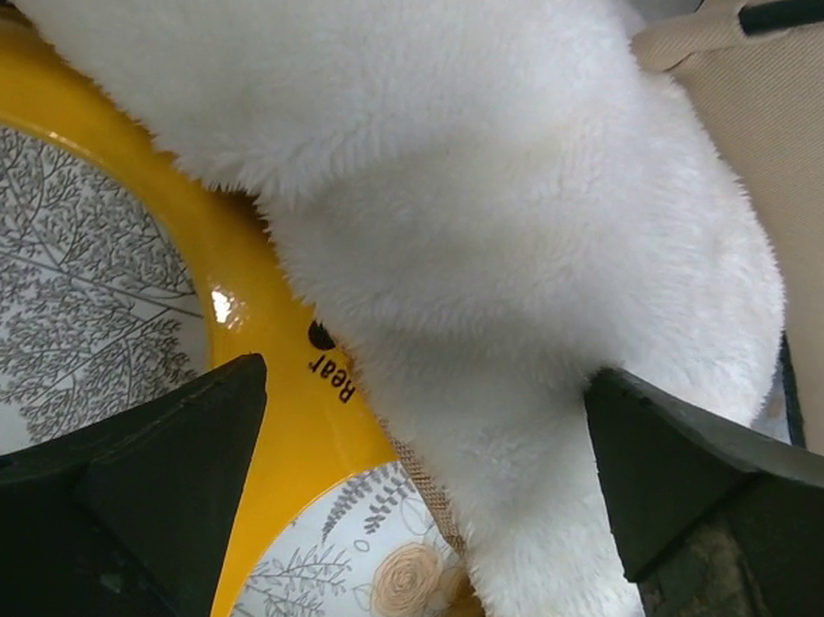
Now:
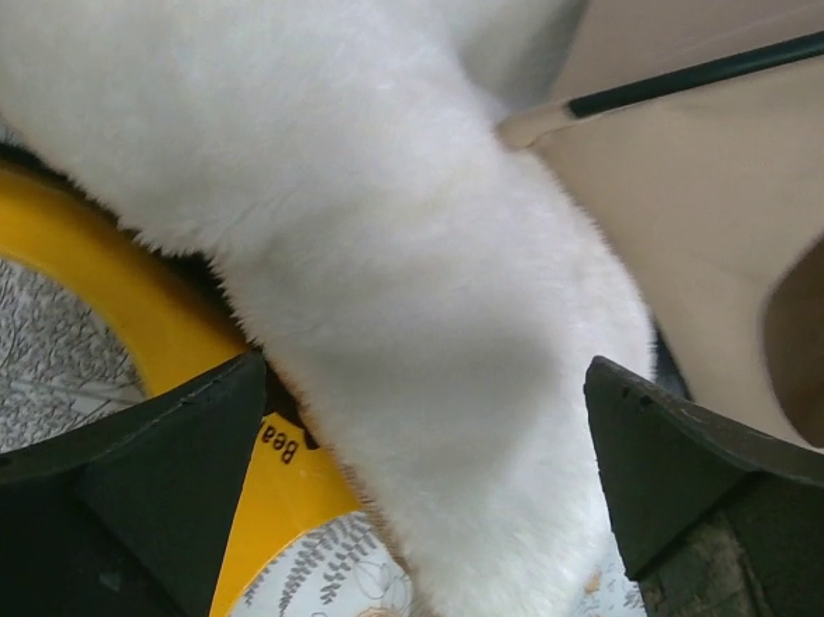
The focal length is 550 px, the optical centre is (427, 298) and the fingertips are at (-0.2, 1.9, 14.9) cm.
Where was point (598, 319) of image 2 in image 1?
[730, 305]
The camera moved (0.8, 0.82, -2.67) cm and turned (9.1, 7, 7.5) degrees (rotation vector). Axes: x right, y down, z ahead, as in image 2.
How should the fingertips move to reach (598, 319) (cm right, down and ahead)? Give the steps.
In image 1: (730, 305)
Lens distortion: small
Without the rotation = (730, 305) rotated by (-9.1, -7, -7.5) degrees = (654, 356)
Shift in x = 654 - 598 = 56 px
Pixels from centre = 654 - 427 = 227 px
Depth = (focal length * move right - pixels from centre * move ahead) / shift = (550 * 0.8 - 227 * (-2.67)) / 56 = (440 - (-606.09)) / 56 = 1046.09 / 56 = 18.7 cm
Right of the camera = (x - centre x) * depth / focal length = (598 - 427) * 18.7 / 550 = 5.8 cm
Down from the camera = (y - centre y) * depth / focal length = (319 - 298) * 18.7 / 550 = 0.7 cm
Offset = (right, down, depth) - fingertips = (5.8, 0.7, 18.7) - (-0.2, 1.9, 14.9) = (6.0, -1.2, 3.8) cm
Between the fingers? no
